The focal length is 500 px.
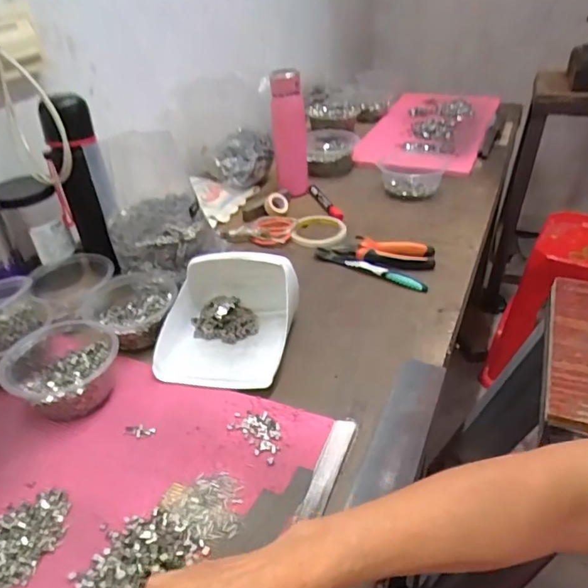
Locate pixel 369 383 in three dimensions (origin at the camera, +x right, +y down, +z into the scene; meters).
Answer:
(0.084, 0.100, 0.559)

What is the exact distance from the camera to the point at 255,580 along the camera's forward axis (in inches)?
12.37

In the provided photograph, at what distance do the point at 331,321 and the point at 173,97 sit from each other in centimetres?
64.0

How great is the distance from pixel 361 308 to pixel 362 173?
1.606 ft

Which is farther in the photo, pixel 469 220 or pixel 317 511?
pixel 469 220

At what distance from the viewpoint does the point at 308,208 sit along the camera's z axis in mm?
926

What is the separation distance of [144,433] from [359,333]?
28.1cm

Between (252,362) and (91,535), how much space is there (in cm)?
23.5

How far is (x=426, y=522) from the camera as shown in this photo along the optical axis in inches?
13.31

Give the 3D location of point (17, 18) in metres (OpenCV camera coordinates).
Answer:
(-0.363, -0.363, 0.666)

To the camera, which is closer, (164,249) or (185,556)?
(185,556)

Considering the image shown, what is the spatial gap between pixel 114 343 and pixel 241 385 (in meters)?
0.15

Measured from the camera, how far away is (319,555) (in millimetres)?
323

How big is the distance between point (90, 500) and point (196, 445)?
0.10m

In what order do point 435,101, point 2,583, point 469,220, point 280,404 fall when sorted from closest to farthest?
point 2,583
point 280,404
point 469,220
point 435,101

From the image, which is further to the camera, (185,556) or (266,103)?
(266,103)

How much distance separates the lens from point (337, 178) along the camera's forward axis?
105.0 cm

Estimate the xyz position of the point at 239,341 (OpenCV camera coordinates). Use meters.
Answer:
(-0.066, 0.058, 0.614)

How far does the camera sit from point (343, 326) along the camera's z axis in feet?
2.12

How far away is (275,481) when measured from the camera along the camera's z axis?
1.496ft

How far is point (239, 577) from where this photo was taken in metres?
0.32

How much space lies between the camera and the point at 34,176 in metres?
0.70

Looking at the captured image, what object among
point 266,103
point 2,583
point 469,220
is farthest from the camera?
point 266,103
